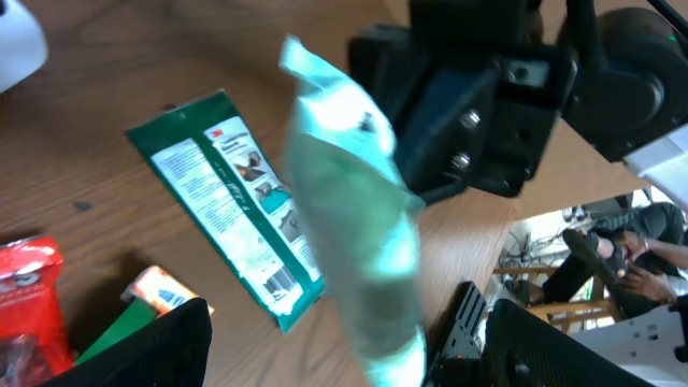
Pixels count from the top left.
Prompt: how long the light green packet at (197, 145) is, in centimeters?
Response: 30.4 centimeters

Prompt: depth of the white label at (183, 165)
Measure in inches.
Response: 16.3 inches

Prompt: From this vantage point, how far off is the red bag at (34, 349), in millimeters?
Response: 270 millimeters

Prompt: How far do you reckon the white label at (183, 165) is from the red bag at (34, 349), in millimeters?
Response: 218 millimeters

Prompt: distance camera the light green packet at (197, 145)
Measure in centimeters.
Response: 43.2 centimeters

